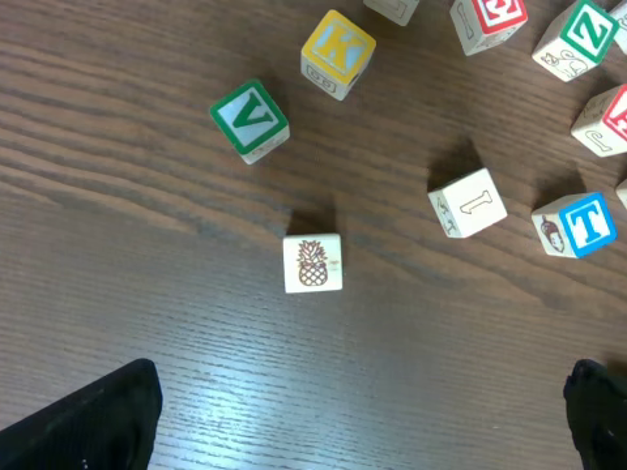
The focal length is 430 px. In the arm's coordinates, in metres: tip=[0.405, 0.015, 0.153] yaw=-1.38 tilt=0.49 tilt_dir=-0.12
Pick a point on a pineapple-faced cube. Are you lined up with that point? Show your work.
Pineapple-faced cube: at (311, 250)
Where the gripper would land: (313, 295)
Gap right in the picture ≈ -0.003 m
Gap up in the picture ≈ 0.028 m
Picture right, in the arm's axes = (cos(yaw), sin(yaw)) = (cos(-1.38), sin(-1.38)) = (0.190, -0.982)
Picture up, in the arm's axes = (-sin(yaw), cos(yaw)) = (0.982, 0.190)
Move = gap right × picture right + gap up × picture up = -0.003 × (0.190, -0.982) + 0.028 × (0.982, 0.190) = (0.027, 0.008) m
Goal = tip + move = (0.405, 0.015) + (0.027, 0.008) = (0.432, 0.023) m
Length of the move = √(0.027² + 0.008²) = 0.028 m
Lined up (within 0.02 m)? 0.028 ≥ 0.02, so no
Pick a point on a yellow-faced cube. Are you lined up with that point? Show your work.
Yellow-faced cube: at (340, 46)
Where the gripper would land: (313, 295)
Gap right in the picture ≈ 0.011 m
Gap up in the picture ≈ 0.135 m
Picture right, in the arm's axes = (cos(yaw), sin(yaw)) = (cos(-1.38), sin(-1.38)) = (0.190, -0.982)
Picture up, in the arm's axes = (-sin(yaw), cos(yaw)) = (0.982, 0.190)
Move = gap right × picture right + gap up × picture up = 0.011 × (0.190, -0.982) + 0.135 × (0.982, 0.190) = (0.135, 0.015) m
Goal = tip + move = (0.405, 0.015) + (0.135, 0.015) = (0.540, 0.030) m
Length of the move = √(0.135² + 0.015²) = 0.136 m
Lined up (within 0.02 m)? 0.136 ≥ 0.02, so no
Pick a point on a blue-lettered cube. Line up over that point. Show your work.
Blue-lettered cube: at (572, 222)
Where the gripper would land: (313, 295)
Gap right in the picture ≈ 0.147 m
Gap up in the picture ≈ 0.044 m
Picture right, in the arm's axes = (cos(yaw), sin(yaw)) = (cos(-1.38), sin(-1.38)) = (0.190, -0.982)
Picture up, in the arm's axes = (-sin(yaw), cos(yaw)) = (0.982, 0.190)
Move = gap right × picture right + gap up × picture up = 0.147 × (0.190, -0.982) + 0.044 × (0.982, 0.190) = (0.071, -0.136) m
Goal = tip + move = (0.405, 0.015) + (0.071, -0.136) = (0.476, -0.121) m
Length of the move = √(0.071² + (-0.136)²) = 0.153 m
Already lined up (within 0.02 m)? 0.153 ≥ 0.02, so no
